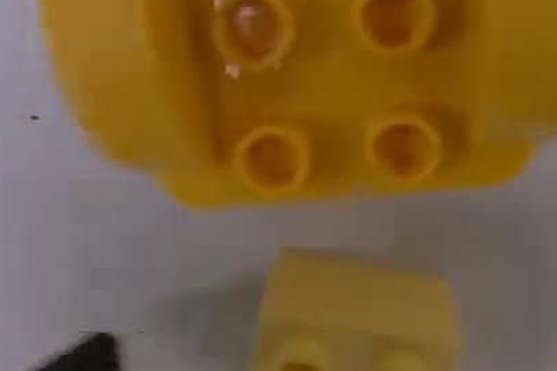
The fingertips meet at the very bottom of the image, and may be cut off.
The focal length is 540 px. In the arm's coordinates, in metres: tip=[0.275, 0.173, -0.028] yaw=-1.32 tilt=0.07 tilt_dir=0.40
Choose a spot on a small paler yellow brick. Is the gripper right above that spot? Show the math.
Small paler yellow brick: pixel (348, 363)
Spot straight below the gripper: (356, 360)
Error right in the picture ≈ -0.001 m
Error up in the picture ≈ 0.008 m
Picture right, in the arm's axes = (cos(yaw), sin(yaw)) = (cos(-1.32), sin(-1.32)) = (0.248, -0.969)
Picture up, in the arm's axes = (-sin(yaw), cos(yaw)) = (0.969, 0.248)
Move = error right * picture right + error up * picture up = -0.001 * (0.248, -0.969) + 0.008 * (0.969, 0.248) = (0.008, 0.003) m
Goal = tip + move = (0.275, 0.173) + (0.008, 0.003) = (0.283, 0.176) m
Length of the move = sqrt(0.008^2 + 0.003^2) = 0.009 m
Lined up (within 0.02 m)? 0.009 < 0.02, so yes
